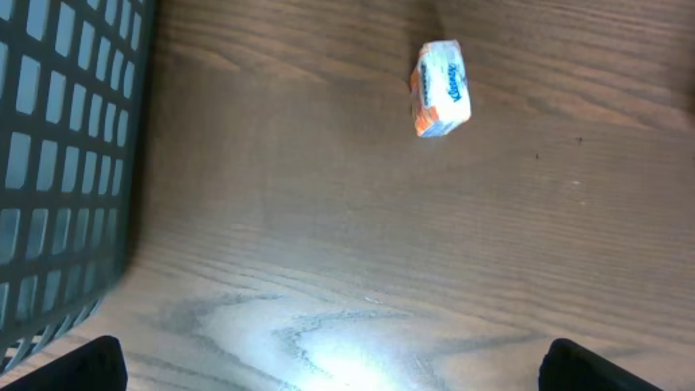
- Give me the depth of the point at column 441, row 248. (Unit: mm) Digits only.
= 365
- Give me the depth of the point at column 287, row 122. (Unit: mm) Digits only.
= 370
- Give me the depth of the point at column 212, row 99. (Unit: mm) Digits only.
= 371
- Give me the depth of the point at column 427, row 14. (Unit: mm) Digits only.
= 375
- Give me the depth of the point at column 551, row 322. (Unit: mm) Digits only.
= 362
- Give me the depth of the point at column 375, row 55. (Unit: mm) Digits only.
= 373
